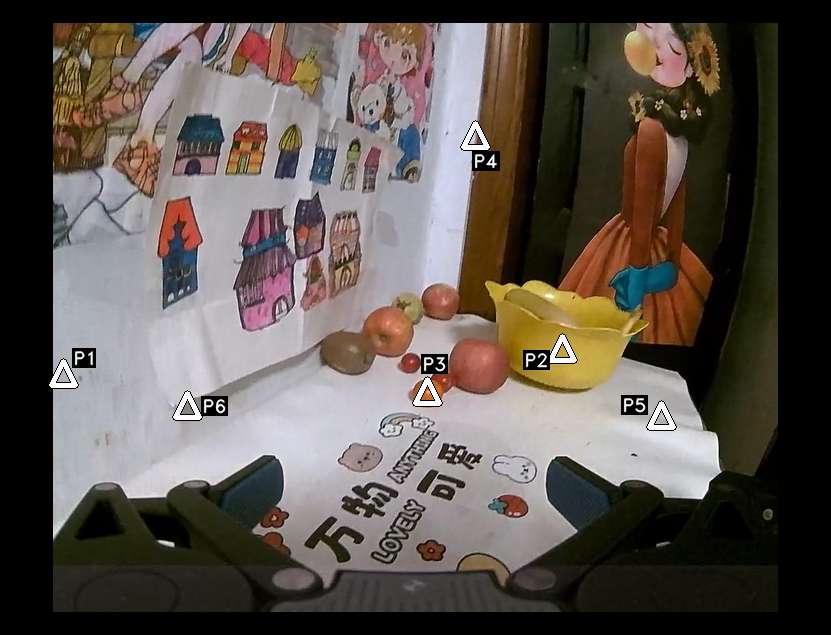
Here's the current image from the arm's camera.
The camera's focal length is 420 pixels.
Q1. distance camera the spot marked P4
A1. About 71.7 cm.

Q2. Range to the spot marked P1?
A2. About 19.1 cm.

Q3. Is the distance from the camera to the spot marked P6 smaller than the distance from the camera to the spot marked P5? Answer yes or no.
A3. Yes.

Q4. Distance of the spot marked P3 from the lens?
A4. About 42.4 cm.

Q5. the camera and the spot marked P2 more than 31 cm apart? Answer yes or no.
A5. Yes.

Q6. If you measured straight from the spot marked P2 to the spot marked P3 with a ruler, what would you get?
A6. About 16.6 cm.

